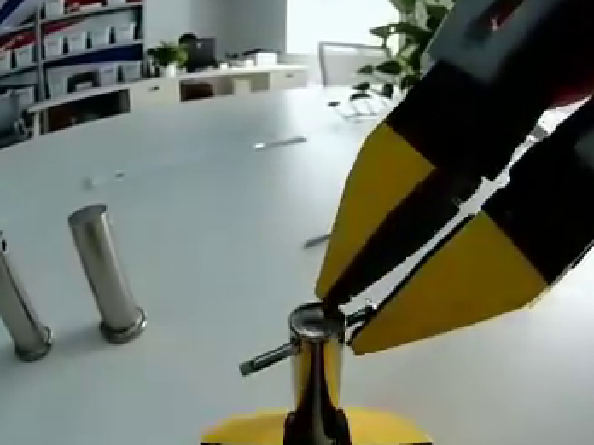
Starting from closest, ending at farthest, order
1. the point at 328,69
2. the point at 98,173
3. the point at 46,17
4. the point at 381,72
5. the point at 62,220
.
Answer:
1. the point at 62,220
2. the point at 98,173
3. the point at 381,72
4. the point at 328,69
5. the point at 46,17

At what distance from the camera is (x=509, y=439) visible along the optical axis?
0.342 feet

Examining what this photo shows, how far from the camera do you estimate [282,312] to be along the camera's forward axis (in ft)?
0.588

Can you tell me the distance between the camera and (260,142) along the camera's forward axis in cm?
49.1

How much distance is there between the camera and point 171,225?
0.878 feet

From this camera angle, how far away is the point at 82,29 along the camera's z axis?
12.290 ft

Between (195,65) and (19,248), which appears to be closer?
(19,248)

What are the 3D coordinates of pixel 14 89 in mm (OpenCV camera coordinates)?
(-3638, -1808, 3381)

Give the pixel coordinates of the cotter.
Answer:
(260, 360)

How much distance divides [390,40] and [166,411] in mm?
708

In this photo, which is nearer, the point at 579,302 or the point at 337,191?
the point at 579,302

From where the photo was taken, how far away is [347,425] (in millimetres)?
87

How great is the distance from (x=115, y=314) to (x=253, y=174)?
0.777ft

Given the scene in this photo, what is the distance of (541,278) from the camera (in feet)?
0.184

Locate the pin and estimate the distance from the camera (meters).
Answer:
(316,382), 0.088 meters

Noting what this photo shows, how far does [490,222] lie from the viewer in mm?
65

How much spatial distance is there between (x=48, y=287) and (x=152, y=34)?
209.18 inches

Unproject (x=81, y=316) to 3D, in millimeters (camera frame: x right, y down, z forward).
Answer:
(-121, 50, 172)

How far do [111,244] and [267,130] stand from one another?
1.446ft
